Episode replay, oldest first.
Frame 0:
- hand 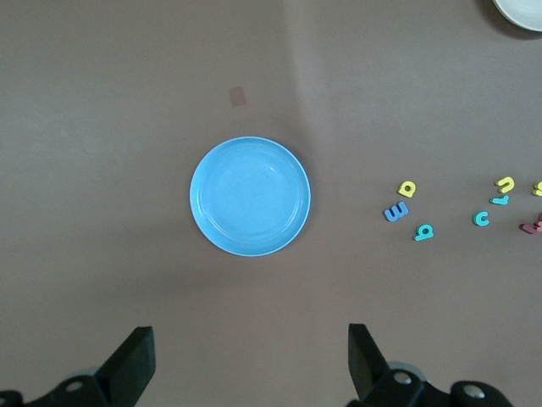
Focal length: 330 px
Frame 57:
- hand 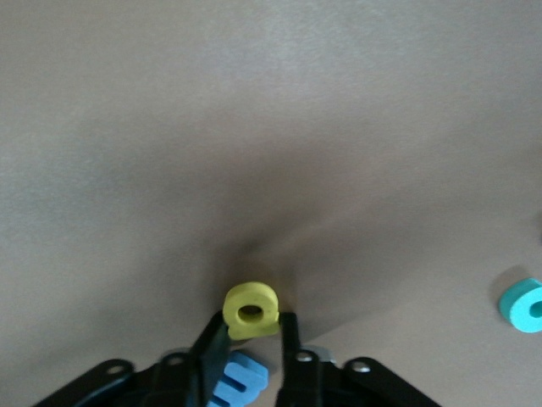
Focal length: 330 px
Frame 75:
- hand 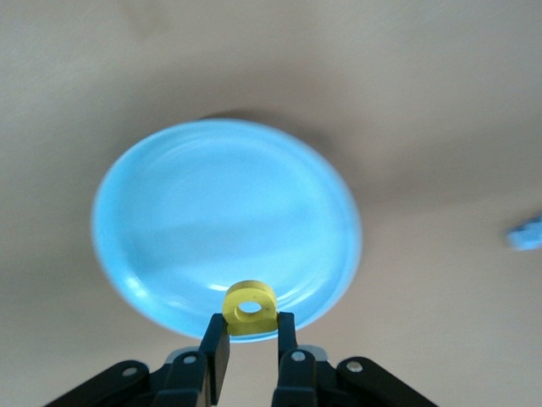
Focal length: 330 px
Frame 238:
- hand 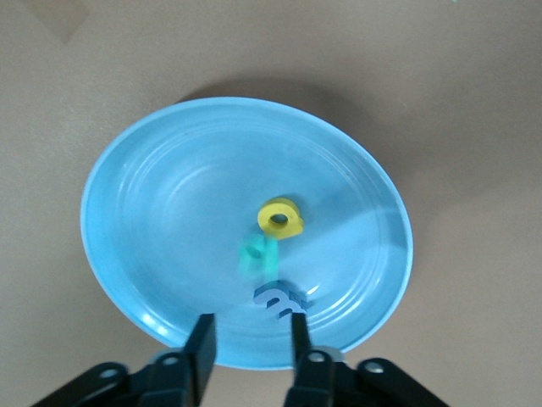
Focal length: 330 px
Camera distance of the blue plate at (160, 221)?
209 millimeters
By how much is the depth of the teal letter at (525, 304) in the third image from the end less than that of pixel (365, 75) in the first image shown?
378 millimeters
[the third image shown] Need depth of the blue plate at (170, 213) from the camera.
254 millimeters
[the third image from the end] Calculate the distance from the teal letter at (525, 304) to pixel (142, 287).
175 millimeters
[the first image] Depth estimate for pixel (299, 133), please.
544 millimeters
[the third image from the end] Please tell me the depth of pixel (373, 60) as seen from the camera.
121 millimeters
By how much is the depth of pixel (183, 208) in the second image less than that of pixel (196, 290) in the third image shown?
153 millimeters
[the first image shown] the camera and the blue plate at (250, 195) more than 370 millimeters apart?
yes
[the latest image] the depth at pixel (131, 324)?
271 millimeters
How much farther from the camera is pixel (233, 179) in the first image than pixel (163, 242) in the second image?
411 millimeters
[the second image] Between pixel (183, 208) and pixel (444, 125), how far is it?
110 millimeters
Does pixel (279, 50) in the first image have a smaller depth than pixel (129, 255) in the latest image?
no
